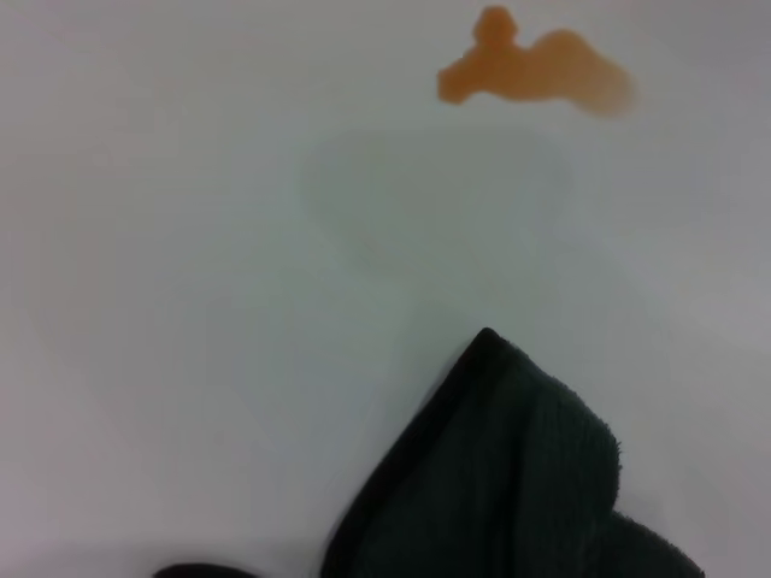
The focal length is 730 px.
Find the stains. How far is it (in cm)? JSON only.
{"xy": [530, 74], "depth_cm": 31.1}
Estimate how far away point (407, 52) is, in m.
0.31
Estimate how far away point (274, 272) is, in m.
0.25
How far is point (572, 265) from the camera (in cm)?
26.7
